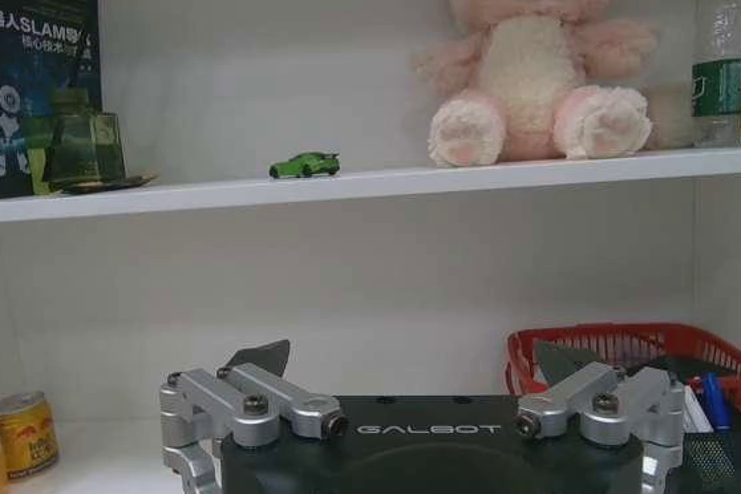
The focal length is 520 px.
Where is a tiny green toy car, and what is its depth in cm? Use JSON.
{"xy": [308, 164], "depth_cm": 51.5}
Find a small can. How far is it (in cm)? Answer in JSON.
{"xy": [25, 418], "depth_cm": 63.0}
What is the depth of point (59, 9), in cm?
62.8
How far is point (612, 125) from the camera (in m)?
0.448
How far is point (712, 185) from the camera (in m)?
0.625
